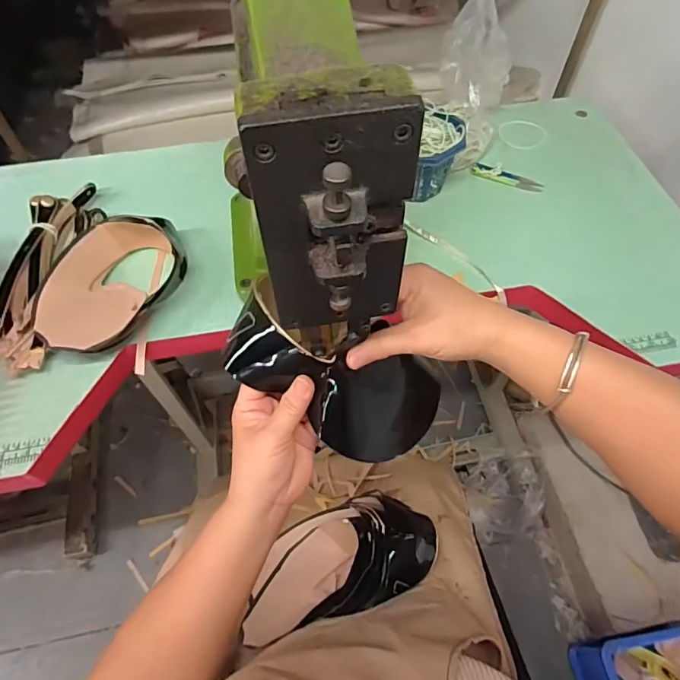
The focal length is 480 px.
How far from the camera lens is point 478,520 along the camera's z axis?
1054mm

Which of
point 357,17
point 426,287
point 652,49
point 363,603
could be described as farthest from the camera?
point 357,17

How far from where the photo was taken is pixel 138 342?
0.555 m

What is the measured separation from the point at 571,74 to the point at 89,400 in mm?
1424

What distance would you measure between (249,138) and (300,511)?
2.016 feet

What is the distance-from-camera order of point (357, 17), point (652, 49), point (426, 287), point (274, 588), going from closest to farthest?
point (426, 287) < point (274, 588) < point (652, 49) < point (357, 17)

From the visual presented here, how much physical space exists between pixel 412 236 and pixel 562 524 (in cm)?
78.4

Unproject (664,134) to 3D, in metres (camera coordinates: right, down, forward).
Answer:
(0.701, -0.444, 1.030)

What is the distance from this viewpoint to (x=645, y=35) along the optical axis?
3.374ft

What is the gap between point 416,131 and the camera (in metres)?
0.202

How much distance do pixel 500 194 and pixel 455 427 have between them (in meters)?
0.708

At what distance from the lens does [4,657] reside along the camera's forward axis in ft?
3.221

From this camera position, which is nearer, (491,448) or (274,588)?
(274,588)

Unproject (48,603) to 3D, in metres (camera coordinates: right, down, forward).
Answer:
(-0.632, 0.571, 1.033)

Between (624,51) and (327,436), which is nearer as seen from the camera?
(327,436)

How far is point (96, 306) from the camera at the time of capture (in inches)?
22.09

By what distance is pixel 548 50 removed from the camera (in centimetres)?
144.4

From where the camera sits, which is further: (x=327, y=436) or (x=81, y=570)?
(x=81, y=570)

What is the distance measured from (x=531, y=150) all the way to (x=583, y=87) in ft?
2.366

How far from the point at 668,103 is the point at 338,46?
1.083m

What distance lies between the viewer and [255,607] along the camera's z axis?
1.902ft

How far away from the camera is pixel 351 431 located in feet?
1.224

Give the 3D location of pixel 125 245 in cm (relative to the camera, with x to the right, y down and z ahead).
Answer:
(-27.0, -11.9, 59.9)
